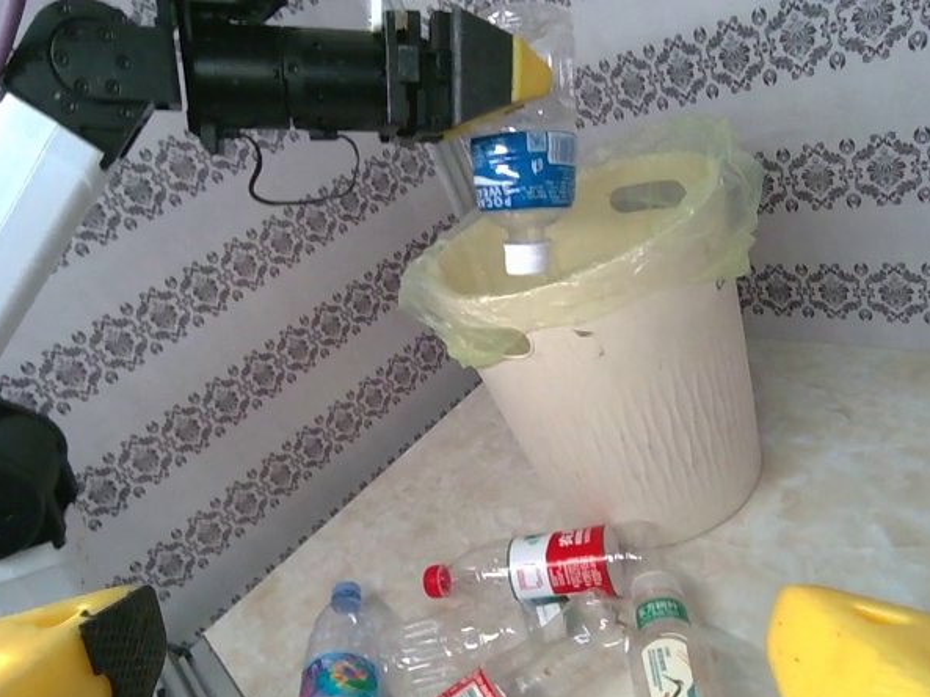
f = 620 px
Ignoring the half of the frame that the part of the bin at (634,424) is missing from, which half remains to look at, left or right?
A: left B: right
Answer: B
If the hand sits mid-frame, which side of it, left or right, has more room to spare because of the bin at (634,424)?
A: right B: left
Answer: B
